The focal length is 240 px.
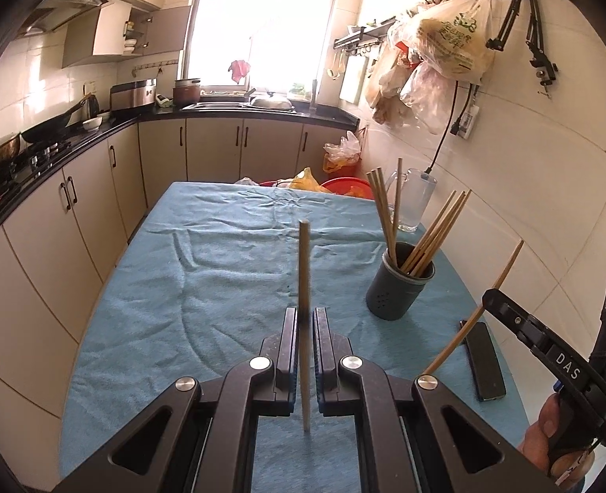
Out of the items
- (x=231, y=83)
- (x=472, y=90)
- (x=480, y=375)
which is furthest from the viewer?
(x=231, y=83)

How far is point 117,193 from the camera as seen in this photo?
1090 millimetres

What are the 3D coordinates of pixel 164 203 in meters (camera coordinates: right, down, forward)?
(-0.326, -0.103, 0.498)

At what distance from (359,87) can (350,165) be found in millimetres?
572

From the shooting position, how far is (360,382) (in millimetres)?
68

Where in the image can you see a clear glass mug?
(412, 202)

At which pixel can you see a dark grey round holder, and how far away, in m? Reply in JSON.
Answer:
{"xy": [398, 288], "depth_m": 0.318}

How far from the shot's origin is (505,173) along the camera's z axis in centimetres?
43.6

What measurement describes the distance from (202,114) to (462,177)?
4.571ft

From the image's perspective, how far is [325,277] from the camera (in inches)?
16.19

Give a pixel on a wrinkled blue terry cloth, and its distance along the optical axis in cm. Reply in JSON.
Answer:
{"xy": [213, 288], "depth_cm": 34.7}

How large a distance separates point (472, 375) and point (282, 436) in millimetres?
307

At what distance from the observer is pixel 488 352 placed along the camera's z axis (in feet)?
1.015

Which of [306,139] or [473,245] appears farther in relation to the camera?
[306,139]

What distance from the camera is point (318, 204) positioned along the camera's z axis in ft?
1.995

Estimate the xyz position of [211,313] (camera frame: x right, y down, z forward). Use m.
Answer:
(-0.127, 0.093, 0.312)

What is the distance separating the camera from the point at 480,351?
31.0cm

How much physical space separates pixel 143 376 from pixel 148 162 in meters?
1.592

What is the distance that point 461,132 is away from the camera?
57.1cm

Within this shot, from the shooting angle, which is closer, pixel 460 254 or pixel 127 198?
pixel 460 254
